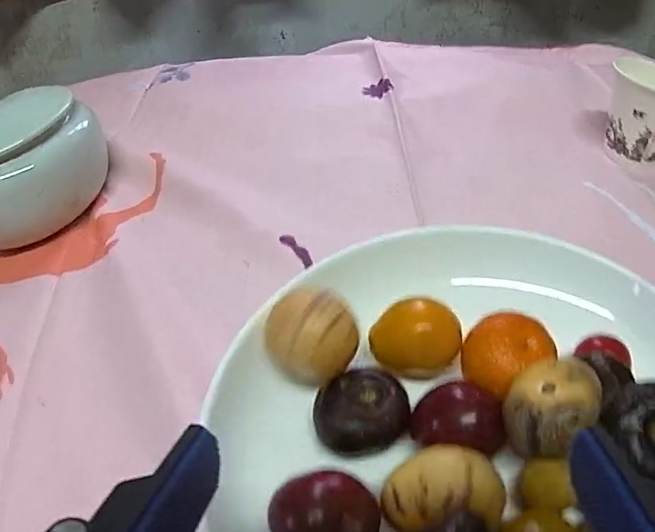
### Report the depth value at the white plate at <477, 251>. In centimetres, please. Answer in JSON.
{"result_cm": 27.3}

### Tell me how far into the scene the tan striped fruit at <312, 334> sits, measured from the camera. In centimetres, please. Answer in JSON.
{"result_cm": 22.1}

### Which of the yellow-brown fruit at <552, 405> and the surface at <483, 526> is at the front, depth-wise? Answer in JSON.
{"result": "surface at <483, 526>"}

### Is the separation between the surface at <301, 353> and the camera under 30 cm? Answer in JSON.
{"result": true}

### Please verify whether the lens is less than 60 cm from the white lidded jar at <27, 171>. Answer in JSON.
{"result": true}

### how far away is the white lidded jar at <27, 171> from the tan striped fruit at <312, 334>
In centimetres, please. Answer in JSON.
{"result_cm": 23.8}

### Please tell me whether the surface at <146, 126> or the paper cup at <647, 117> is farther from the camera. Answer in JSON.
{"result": "surface at <146, 126>"}

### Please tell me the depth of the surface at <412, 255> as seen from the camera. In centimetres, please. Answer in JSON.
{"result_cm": 27.2}

